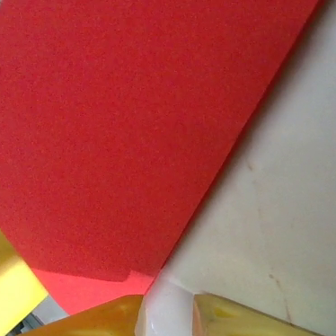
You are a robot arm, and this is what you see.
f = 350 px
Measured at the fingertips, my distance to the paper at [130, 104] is 2.2 in.
